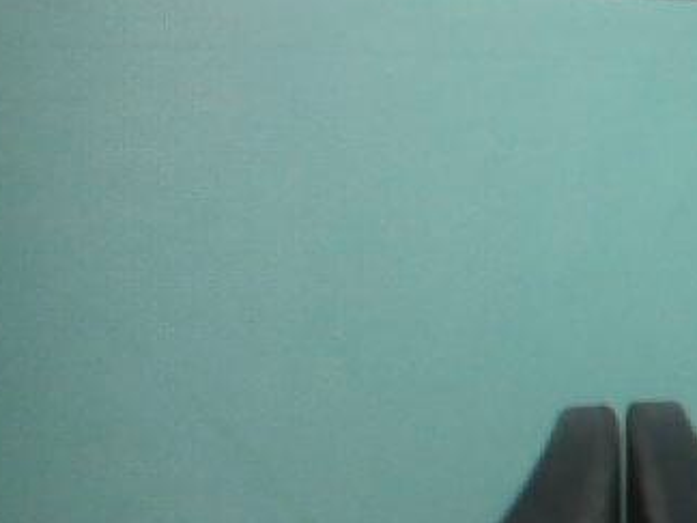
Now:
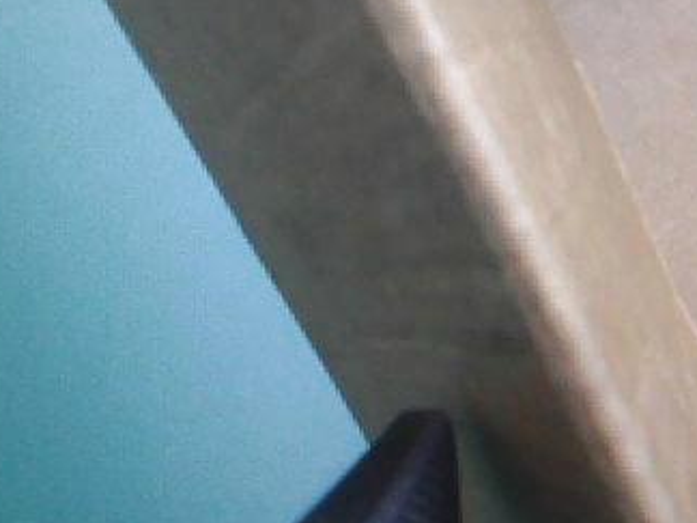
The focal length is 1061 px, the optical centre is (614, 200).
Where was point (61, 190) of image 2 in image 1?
[426, 210]
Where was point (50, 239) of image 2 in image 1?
[415, 247]
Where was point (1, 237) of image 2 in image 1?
[376, 231]
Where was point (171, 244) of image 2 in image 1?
[506, 283]
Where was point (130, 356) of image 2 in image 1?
[467, 363]
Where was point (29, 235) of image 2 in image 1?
[399, 237]
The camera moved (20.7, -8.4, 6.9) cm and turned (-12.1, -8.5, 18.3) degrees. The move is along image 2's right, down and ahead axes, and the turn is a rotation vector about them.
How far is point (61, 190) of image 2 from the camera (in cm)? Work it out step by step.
In image 1: (426, 210)
Lens distortion: small
With the camera's turn undone = (426, 210) rotated by (12.1, 8.5, -18.3) degrees = (559, 22)
Shift in x = 559 - 61 = 498 px
Pixels from centre = 559 - 614 = -55 px
Depth = (focal length * move right - pixels from centre * move ahead) / shift = (1061 * 20.7 - (-55) * 6.9) / 498 = (21962.7 - (-379.5)) / 498 = 22342.2 / 498 = 44.9 cm
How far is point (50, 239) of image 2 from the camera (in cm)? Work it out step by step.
In image 1: (415, 247)
Lens distortion: too large to triangulate
Estimated depth: about 44.2 cm
